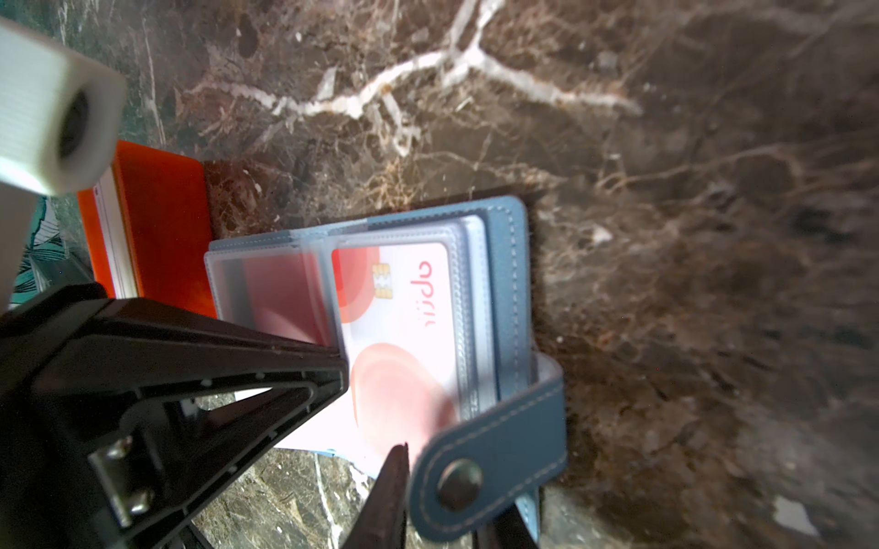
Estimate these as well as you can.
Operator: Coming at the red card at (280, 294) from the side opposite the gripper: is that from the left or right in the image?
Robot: left
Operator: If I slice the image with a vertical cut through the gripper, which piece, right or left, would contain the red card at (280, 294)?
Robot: left
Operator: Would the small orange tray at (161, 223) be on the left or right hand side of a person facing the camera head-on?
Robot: right
